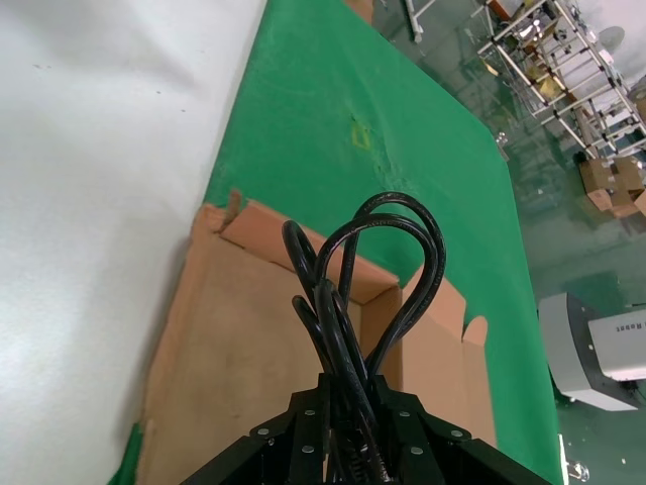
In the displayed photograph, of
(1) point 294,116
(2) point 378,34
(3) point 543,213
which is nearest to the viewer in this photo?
(1) point 294,116

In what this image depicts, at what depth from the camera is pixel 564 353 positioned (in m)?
1.91

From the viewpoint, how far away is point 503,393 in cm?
52.3

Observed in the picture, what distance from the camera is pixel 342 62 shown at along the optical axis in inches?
22.93

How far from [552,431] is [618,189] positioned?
4.70 metres

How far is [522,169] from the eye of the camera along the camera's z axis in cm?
330.7

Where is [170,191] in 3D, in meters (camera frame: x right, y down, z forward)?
(-0.133, -0.046, 0.337)

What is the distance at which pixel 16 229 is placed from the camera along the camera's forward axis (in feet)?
0.85

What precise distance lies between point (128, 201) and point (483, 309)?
0.48 metres

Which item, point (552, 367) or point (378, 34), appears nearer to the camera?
point (378, 34)

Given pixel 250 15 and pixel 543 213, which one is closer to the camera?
pixel 250 15

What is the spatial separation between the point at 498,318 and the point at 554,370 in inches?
66.95

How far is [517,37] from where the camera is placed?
3.97m

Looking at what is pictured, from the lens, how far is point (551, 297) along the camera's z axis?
2102 millimetres

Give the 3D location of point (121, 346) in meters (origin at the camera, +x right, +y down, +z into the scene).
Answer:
(-0.140, 0.069, 0.270)

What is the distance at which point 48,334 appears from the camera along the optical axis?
24.7cm

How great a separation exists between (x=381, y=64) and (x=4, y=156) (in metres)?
0.55

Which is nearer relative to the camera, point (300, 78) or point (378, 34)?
point (300, 78)

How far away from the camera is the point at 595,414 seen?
7.746 feet

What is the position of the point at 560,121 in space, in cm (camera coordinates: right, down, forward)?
(263.5, -137.7, 438.2)

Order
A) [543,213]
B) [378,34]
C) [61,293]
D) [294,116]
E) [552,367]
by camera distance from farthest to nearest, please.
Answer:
[543,213] > [552,367] > [378,34] > [294,116] > [61,293]

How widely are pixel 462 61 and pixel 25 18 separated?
373.4 cm

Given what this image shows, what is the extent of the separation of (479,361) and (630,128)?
4914 millimetres
